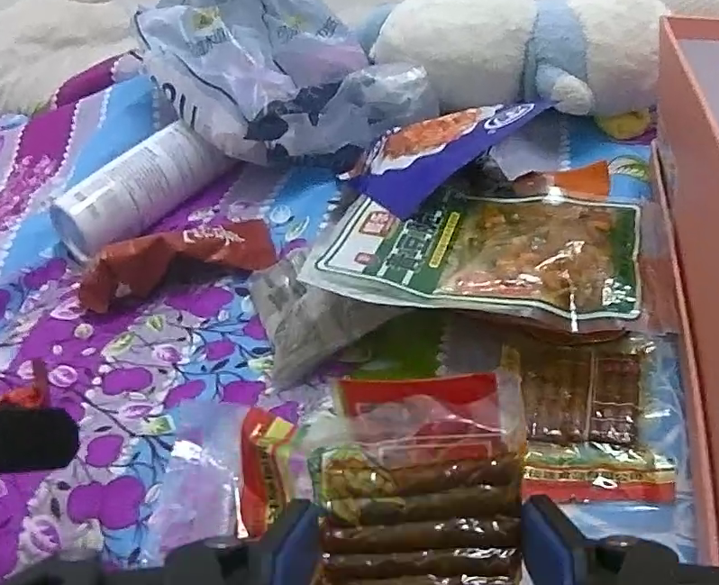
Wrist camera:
between the purple packet at <451, 148> and the white tube at <134, 192> which is further from camera Answer: the white tube
Check if the soft toy at <514, 38> is closer to camera than the green packet at <486, 245>. Answer: no
need distance the green packet at <486, 245> to the crumpled red wrapper at <171, 251>
(Unit: millimeters) Answer: ~187 mm
